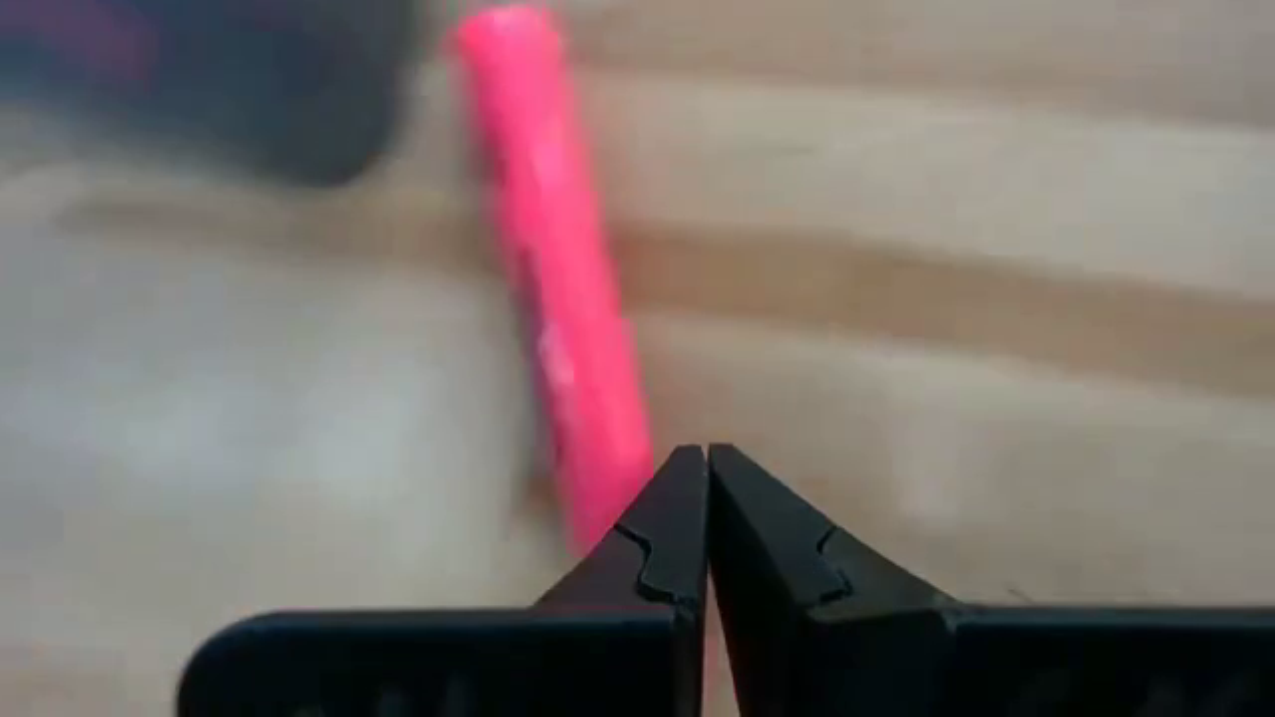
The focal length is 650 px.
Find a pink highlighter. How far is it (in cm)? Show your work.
Location: (560, 269)
Edge pixels: (512, 285), (609, 262)
Span in pixels = √((609 - 512)² + (285 - 262)²) = 100 px
Physical span ≈ 1.9 cm
Distance = focal length · physical span / span in pixels = 650 · 1.9 / 100 = 12.3 cm
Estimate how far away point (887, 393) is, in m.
0.11
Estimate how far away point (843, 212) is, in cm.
11.6
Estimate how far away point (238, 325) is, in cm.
13.7
